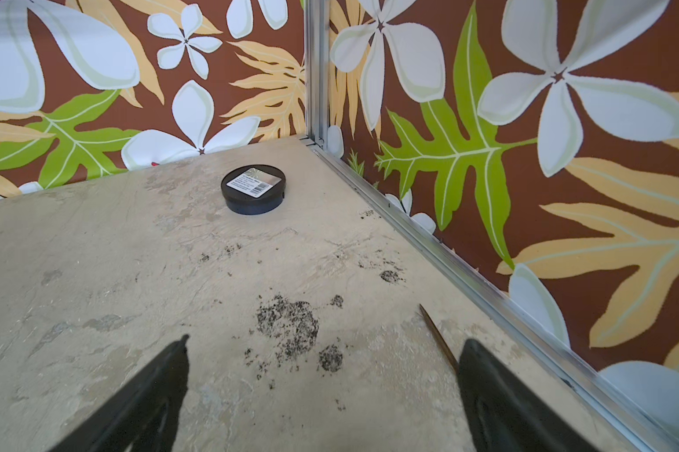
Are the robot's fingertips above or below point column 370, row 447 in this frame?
above
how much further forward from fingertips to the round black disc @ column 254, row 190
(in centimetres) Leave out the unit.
26.8
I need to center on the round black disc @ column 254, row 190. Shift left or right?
left
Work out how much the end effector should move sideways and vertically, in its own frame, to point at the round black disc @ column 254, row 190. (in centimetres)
left 8.6, down 8.1
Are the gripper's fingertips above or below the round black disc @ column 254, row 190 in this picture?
below
